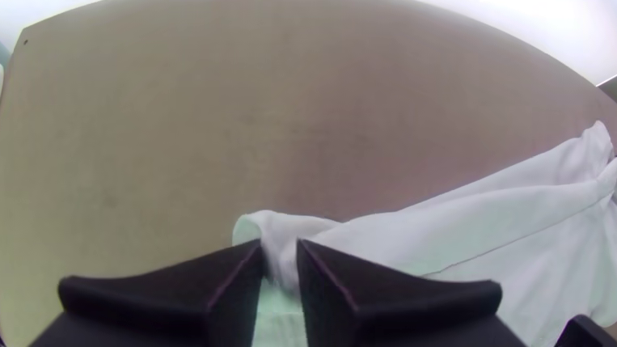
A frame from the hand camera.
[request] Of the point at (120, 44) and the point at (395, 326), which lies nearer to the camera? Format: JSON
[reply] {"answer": "point at (395, 326)"}
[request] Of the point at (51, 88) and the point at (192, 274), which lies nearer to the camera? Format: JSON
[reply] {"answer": "point at (192, 274)"}
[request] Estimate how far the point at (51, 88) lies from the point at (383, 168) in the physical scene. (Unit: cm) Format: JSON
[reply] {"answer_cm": 27.9}
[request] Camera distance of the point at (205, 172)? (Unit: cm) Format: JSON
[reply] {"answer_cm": 16.5}
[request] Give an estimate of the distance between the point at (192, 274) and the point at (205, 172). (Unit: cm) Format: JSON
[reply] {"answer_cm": 11.4}
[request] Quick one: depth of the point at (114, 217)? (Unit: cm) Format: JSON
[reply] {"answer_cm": 14.9}
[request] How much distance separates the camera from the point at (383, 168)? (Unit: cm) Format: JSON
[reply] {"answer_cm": 18.4}
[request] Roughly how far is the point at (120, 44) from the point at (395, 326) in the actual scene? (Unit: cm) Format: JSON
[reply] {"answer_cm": 24.8}
